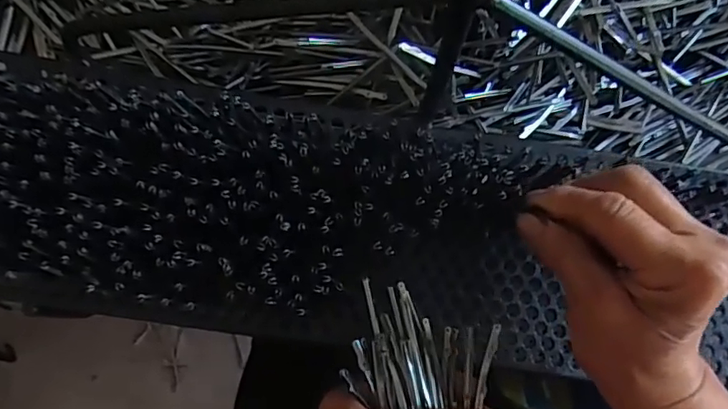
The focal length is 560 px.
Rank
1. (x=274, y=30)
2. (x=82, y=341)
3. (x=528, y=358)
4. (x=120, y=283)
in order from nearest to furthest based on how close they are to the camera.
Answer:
(x=120, y=283)
(x=528, y=358)
(x=274, y=30)
(x=82, y=341)

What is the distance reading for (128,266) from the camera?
0.29 meters

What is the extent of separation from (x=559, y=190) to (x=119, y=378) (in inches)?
33.83

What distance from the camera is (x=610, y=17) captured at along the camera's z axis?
0.40 m

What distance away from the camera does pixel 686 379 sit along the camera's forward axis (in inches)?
9.70

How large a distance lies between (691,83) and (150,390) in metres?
0.86

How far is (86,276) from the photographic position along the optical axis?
0.31m

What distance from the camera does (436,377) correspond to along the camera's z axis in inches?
11.85

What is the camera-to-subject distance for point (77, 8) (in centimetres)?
43.3

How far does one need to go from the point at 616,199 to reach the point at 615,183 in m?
0.01

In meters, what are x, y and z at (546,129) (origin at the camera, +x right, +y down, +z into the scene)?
(0.138, -0.055, 0.423)

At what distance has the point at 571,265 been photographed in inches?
9.91

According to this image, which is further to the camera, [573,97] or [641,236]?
[573,97]

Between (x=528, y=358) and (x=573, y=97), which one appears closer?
(x=528, y=358)

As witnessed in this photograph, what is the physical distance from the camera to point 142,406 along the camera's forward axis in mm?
903

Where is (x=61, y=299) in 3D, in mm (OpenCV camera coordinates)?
(-171, 55, 320)

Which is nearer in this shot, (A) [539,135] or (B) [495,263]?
(B) [495,263]

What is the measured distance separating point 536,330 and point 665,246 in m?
0.13

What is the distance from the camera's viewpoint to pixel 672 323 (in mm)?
225

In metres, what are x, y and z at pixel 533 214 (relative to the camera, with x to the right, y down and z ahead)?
(0.080, 0.005, 0.262)

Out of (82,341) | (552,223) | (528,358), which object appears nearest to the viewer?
(552,223)

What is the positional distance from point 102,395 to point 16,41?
0.65 metres

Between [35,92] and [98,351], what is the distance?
2.320 ft
